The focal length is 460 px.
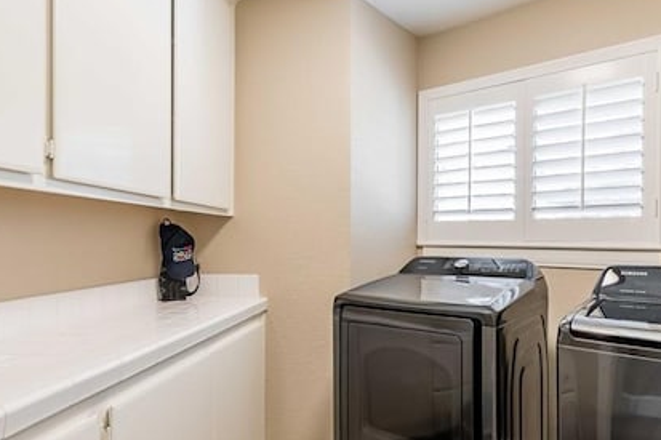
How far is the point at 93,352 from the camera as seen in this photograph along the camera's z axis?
118cm

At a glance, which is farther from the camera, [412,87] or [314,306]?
[412,87]

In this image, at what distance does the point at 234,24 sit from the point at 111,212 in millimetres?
1156

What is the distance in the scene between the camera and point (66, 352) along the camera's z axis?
1185mm

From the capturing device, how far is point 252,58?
7.81 ft

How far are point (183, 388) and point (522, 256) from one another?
178 cm

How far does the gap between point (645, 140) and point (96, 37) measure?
220 cm

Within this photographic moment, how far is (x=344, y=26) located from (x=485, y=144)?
98cm

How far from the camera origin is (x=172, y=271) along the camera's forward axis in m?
2.15

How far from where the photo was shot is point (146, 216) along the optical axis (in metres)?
2.14

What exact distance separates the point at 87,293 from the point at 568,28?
2.50 metres

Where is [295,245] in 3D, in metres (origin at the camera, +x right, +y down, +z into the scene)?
(-0.17, 0.13, 2.27)

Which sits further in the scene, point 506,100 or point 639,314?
point 506,100

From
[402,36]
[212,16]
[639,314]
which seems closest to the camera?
[639,314]

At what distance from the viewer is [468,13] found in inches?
101

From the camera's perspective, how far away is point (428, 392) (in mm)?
1558

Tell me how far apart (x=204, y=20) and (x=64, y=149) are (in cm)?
107

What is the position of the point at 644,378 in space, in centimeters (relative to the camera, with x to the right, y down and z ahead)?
(83, 42, 117)

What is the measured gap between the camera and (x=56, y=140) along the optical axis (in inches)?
48.7

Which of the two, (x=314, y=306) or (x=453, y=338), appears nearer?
(x=453, y=338)

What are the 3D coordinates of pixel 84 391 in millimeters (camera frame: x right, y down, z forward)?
(-539, 377, 987)

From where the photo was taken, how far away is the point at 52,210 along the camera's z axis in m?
1.60

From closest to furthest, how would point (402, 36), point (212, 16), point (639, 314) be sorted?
point (639, 314) < point (212, 16) < point (402, 36)
